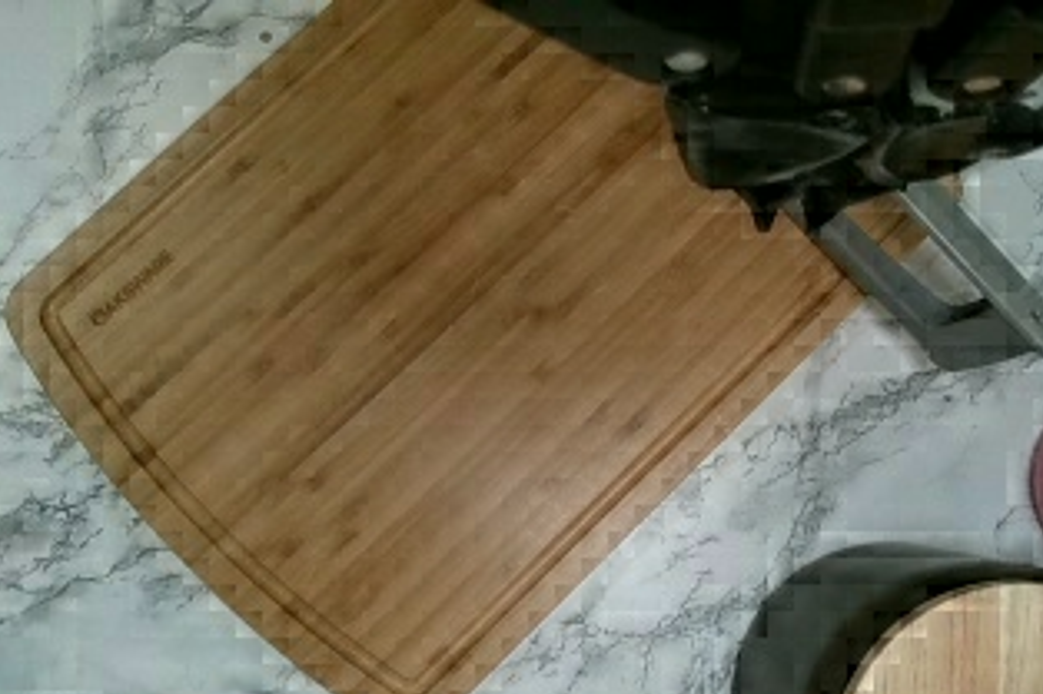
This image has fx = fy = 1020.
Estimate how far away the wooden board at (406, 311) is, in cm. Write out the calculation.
Physical size: about 29.4 cm
Opposite edges: (209, 114), (627, 532)
Apparent size = sqrt((627 - 209)^2 + (532 - 114)^2) = 591 px
Depth = focal length * physical size / apparent size = 1020 * 29.4 / 591 = 50.7 cm
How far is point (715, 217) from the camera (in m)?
0.517
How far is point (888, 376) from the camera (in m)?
0.533
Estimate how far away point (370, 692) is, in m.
0.495
